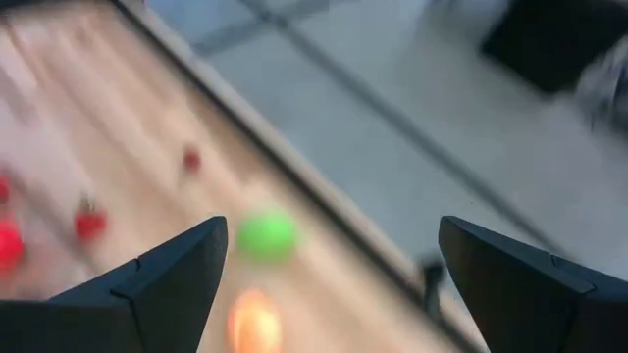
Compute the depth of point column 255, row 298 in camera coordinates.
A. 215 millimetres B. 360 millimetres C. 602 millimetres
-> B
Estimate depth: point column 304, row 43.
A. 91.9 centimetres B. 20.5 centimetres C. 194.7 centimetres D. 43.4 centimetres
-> C
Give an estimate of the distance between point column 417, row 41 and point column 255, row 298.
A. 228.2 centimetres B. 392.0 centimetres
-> A
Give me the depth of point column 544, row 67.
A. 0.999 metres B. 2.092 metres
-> B
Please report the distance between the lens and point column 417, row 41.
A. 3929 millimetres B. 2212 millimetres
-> B
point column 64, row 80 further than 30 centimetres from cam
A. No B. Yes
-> B
